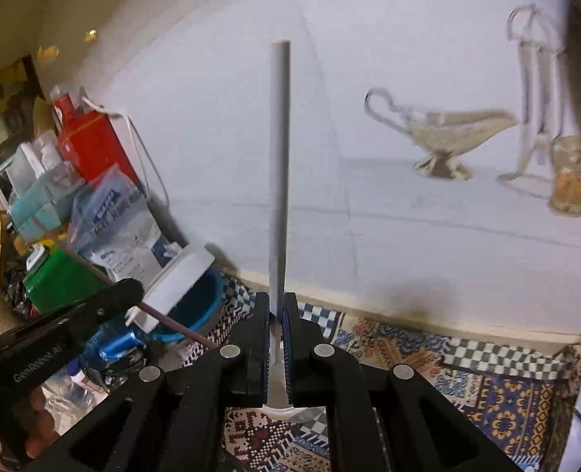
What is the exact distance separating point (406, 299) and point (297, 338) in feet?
0.93

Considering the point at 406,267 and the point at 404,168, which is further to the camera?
the point at 406,267

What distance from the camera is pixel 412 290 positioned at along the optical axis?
30.1 centimetres

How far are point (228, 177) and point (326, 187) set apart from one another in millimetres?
137

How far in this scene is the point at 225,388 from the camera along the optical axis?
62 millimetres

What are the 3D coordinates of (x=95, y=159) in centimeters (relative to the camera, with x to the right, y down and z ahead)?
(-36.7, -14.9, 36.4)

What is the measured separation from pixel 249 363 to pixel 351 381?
0.03 metres

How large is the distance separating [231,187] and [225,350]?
289mm

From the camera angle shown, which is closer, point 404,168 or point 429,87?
point 429,87

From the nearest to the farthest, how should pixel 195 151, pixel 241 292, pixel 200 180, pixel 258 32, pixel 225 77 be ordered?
pixel 258 32
pixel 225 77
pixel 195 151
pixel 200 180
pixel 241 292

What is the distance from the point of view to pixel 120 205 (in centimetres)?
35.0

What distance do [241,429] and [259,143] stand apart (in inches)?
14.85

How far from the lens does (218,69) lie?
0.721 feet

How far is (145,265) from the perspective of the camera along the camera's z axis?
363mm

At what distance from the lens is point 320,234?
1.039 feet

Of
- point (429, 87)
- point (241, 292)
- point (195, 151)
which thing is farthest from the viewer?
point (241, 292)

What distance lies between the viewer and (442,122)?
16.4cm

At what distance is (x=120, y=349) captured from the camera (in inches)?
13.97

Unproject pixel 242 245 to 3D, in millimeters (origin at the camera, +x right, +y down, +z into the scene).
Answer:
(-79, 16, 421)

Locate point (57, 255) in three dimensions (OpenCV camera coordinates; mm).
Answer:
(-406, 33, 308)

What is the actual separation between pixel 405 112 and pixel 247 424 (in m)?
0.41

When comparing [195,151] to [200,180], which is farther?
[200,180]

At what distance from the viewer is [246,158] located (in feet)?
0.95
